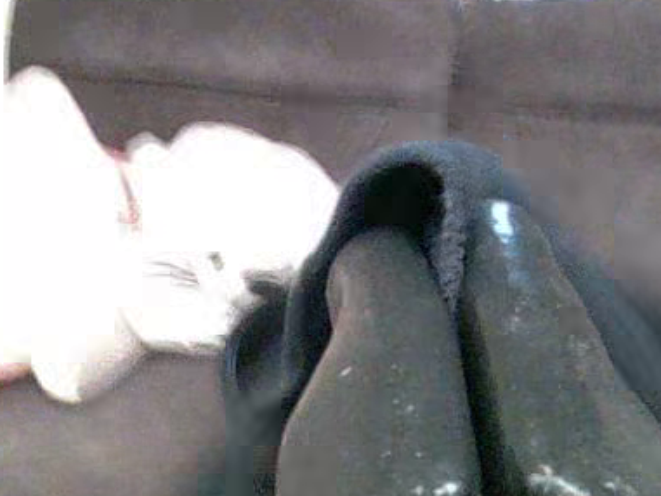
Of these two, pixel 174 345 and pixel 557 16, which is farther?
pixel 557 16

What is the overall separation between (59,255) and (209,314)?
0.206 m

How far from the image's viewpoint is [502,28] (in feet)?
3.833

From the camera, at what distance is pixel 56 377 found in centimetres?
85.3

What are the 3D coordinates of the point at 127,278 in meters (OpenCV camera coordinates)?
(-0.260, 0.039, 0.899)

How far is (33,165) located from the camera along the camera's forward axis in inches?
37.07

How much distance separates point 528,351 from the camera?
62mm

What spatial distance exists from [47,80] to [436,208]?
1.120 m

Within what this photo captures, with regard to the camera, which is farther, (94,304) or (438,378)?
(94,304)

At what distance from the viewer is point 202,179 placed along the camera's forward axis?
101.1cm

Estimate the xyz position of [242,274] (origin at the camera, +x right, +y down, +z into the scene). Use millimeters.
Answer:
(-111, 34, 879)

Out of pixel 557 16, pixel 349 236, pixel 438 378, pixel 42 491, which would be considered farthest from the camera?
pixel 557 16

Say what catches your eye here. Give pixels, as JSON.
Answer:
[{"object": "black garment", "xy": [398, 186]}]

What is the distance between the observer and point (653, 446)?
57 millimetres

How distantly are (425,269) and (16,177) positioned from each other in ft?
3.062

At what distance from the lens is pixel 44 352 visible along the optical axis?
860 millimetres

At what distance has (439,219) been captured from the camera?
81mm

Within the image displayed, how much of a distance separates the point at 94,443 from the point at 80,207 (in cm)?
32.0
